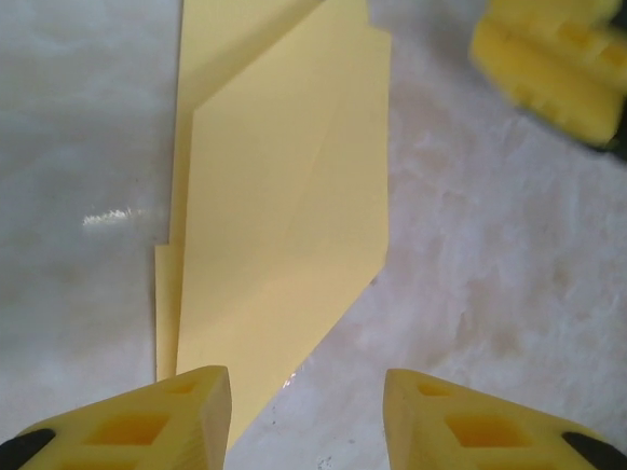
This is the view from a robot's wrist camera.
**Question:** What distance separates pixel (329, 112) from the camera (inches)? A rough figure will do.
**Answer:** 7 inches

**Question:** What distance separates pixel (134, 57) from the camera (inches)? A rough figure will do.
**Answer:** 5 inches

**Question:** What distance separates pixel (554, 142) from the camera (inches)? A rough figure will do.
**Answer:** 11 inches

